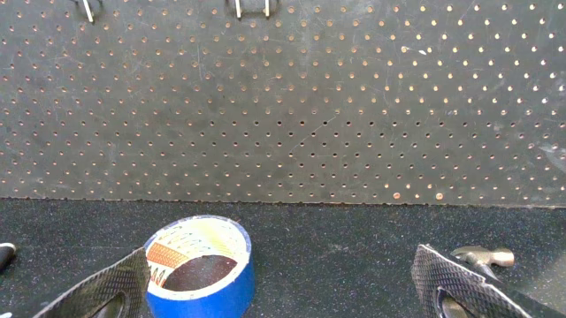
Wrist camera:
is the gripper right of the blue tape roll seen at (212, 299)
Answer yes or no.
Yes.

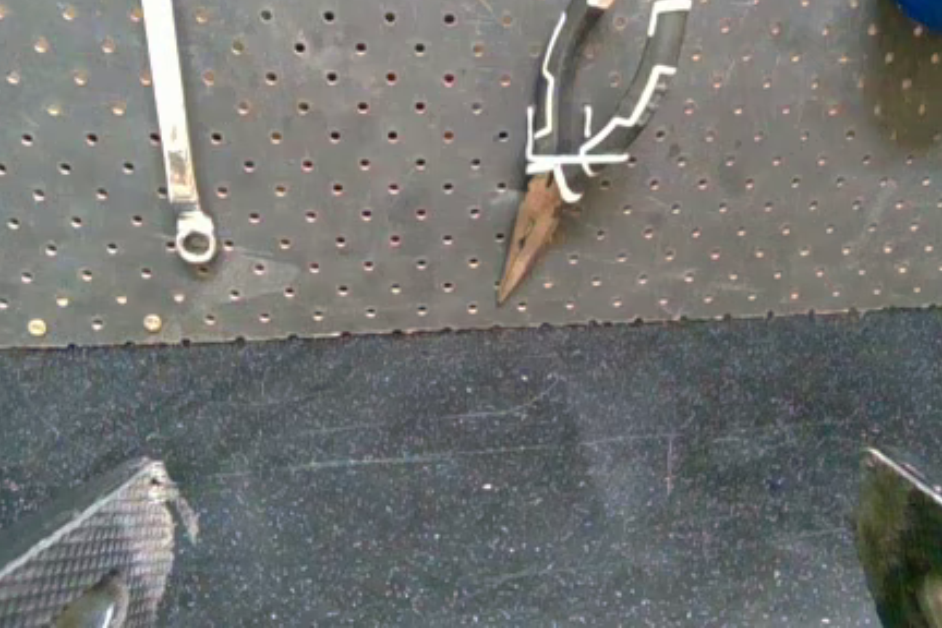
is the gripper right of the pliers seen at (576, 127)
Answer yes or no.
No.

